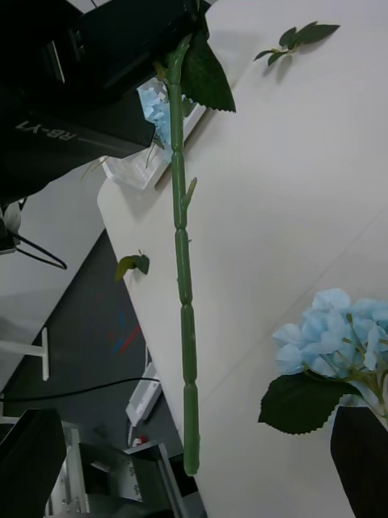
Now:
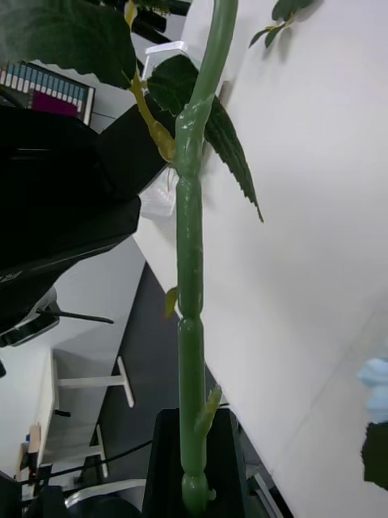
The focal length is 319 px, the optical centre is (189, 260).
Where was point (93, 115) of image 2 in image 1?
hidden
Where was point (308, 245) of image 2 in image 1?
[260, 239]
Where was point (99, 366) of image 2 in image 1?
[22, 332]
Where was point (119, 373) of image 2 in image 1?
[40, 344]
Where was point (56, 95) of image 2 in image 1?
hidden
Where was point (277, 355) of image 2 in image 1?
[210, 329]
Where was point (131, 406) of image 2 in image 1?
[45, 379]
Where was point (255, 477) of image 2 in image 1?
[159, 446]
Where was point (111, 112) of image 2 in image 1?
hidden
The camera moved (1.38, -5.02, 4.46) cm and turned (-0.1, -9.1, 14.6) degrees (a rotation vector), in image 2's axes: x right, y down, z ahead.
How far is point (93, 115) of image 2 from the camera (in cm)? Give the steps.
In image 1: hidden, so can't triangulate
Estimated depth ≈ 213.6 cm
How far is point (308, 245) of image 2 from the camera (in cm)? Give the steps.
In image 1: (260, 239)
Lens distortion: small
Corrected for the turn = (260, 239) rotated by (0.1, 9.1, -14.6) degrees = (307, 213)
Disparity in y = 213 − 245 = -32 px
Pixels from centre = 213 − 260 = -47 px
Depth = (focal length × move down − pixels from centre × move ahead) / disparity = (319 × (-5.02) − (-47) × 4.46) / (-32) = (-1601.38 − (-209.62)) / (-32) = -1391.76 / (-32) = 43.5 cm
